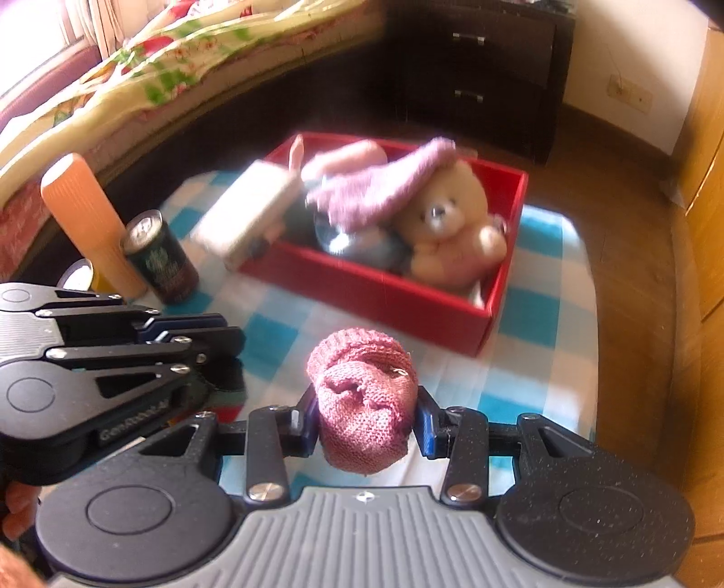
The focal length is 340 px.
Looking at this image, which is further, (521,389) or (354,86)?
(354,86)

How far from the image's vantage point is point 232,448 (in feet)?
0.27

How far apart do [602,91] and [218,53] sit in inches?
47.01

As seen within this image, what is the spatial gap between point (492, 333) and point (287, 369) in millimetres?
182

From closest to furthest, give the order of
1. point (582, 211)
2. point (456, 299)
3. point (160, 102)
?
point (456, 299), point (160, 102), point (582, 211)

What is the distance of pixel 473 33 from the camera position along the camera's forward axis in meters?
0.62

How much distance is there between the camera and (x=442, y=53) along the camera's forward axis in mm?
729

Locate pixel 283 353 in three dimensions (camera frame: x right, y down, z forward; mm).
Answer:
(-71, 35, 293)

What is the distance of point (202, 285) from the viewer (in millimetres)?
345

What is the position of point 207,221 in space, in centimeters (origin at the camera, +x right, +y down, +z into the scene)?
(-13.8, -8.1, 26.7)

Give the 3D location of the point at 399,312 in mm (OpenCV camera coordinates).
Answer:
(28, -1, 263)

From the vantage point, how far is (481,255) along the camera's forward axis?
23.9 centimetres

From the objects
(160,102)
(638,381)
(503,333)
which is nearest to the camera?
(503,333)

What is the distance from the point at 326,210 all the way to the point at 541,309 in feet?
0.69

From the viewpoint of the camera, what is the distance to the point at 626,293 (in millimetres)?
584

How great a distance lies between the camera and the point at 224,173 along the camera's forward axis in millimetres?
465

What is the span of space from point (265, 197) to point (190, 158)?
1.454 feet

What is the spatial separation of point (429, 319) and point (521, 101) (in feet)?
2.77

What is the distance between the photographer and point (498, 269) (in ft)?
0.80

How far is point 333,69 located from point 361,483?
91.4 cm

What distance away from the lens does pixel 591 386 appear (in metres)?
0.24

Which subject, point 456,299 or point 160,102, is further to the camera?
point 160,102
